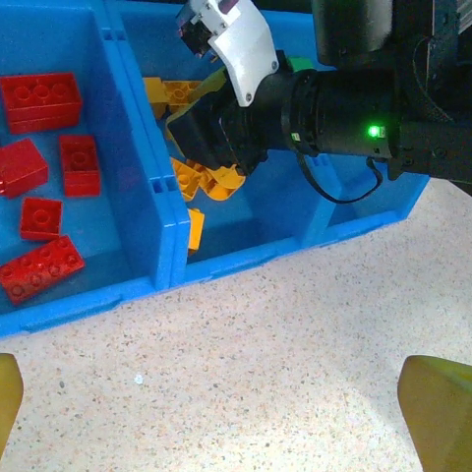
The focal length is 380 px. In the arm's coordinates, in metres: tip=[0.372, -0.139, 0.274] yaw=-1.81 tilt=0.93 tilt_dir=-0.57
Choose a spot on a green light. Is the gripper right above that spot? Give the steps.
Green light: pixel (372, 131)
Where the gripper would land: (85, 386)
Error right in the image: about 0.127 m
Error up in the image: about 0.143 m
Image right, in the arm's axes = (cos(yaw), sin(yaw)) = (cos(-1.81), sin(-1.81)) = (-0.237, -0.972)
Image up, in the arm's axes = (-sin(yaw), cos(yaw)) = (0.972, -0.237)
Move = error right * image right + error up * image up = 0.127 * (-0.237, -0.972) + 0.143 * (0.972, -0.237) = (0.109, -0.157) m
Target = tip + move = (0.372, -0.139) + (0.109, -0.157) = (0.481, -0.296) m
Distance to move = sqrt(0.109^2 + (-0.157)^2) = 0.191 m
Lined up (within 0.02 m)? 0.191 >= 0.02, so no
